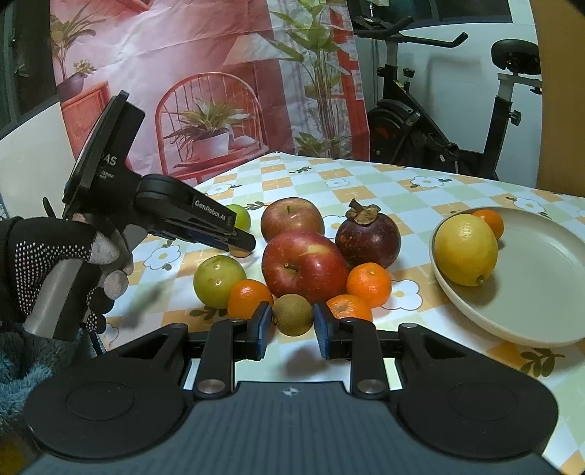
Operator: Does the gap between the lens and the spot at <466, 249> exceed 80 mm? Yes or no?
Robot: yes
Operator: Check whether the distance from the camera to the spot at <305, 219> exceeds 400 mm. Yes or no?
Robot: no
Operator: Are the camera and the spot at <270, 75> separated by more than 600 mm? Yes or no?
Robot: yes
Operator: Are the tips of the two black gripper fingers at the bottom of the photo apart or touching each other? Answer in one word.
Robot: Apart
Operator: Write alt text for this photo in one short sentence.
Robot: Two black grippers reach toward assorted fruit on a checked, flower-patterned tablecloth, with an exercise bike behind.
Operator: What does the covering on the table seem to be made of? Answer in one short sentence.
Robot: It seems to be made of fabric or plastic sheeting.
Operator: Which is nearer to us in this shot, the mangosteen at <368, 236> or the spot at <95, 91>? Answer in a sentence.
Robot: The nearer to the camera, of the mangosteen at <368, 236> and the spot at <95, 91>, is the mangosteen at <368, 236>.
